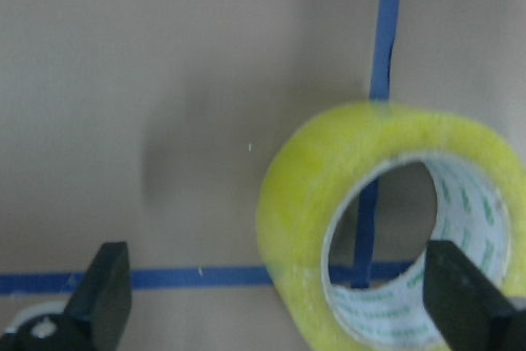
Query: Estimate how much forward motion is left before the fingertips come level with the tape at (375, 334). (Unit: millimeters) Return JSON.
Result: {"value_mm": 36}
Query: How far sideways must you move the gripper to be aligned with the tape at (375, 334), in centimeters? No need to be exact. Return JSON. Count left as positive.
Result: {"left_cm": -4}
